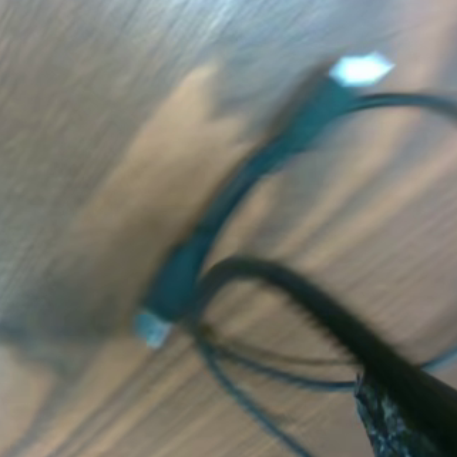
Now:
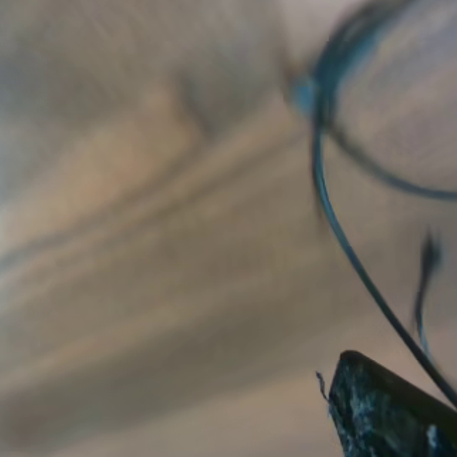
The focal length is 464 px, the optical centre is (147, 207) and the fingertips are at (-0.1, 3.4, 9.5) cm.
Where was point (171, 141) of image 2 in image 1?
[30, 390]
